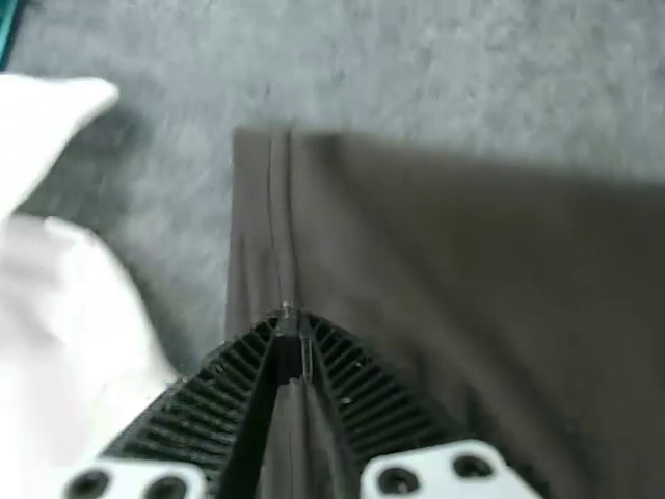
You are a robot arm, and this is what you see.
In this image, the depth of the surface at (x=129, y=60) is roughly 17 cm.
In this image, the depth of the surface at (x=280, y=279) is roughly 17 cm.
In this image, the depth of the surface at (x=547, y=400) is roughly 16 cm.
In this image, the depth of the surface at (x=144, y=429) is roughly 8 cm.
In this image, the depth of the surface at (x=82, y=333) is roughly 18 cm.
In this image, the depth of the surface at (x=392, y=295) is roughly 17 cm.
The distance from the camera to the surface at (x=34, y=153) comes out to 15 cm.
Taking depth into account, the surface at (x=280, y=279) and the surface at (x=392, y=295) are 4 cm apart.
